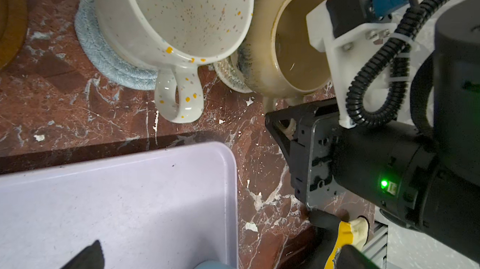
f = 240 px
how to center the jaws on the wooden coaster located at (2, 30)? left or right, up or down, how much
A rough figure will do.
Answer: 141 mm to the left, 67 mm up
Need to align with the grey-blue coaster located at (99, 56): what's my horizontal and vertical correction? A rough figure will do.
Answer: 96 mm to the left, 43 mm up
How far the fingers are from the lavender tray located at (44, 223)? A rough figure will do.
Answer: 165 mm
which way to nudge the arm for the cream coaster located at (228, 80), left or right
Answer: right
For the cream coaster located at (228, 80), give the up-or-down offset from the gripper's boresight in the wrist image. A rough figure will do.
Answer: 2 mm up
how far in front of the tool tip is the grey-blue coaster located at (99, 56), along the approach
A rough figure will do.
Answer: 140 mm
